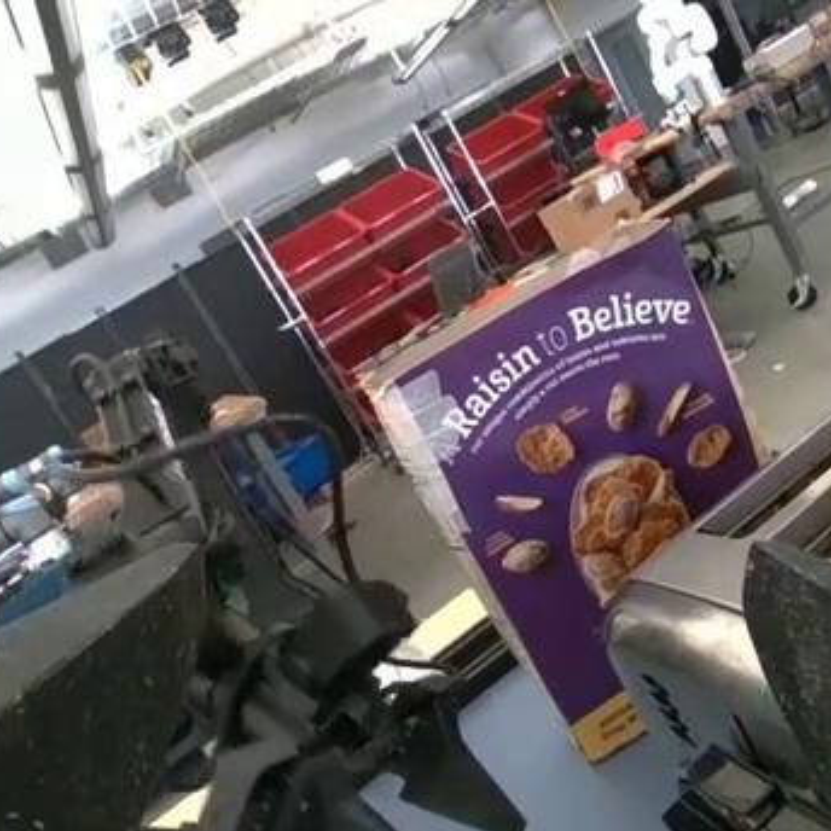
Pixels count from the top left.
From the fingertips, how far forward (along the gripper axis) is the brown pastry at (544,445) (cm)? The forward offset of the brown pastry at (544,445) from the gripper's fingertips along the gripper's axis is 33.4cm.
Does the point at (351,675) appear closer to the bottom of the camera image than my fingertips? Yes.
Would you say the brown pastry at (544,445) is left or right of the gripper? To center on the brown pastry at (544,445), the arm must translate right.
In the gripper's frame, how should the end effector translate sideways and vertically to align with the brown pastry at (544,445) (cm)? Aligning the claw with the brown pastry at (544,445) in the gripper's frame takes 7.7cm to the right and 10.9cm down.
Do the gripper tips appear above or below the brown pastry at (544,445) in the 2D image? In the 2D image, the gripper tips are below the brown pastry at (544,445).
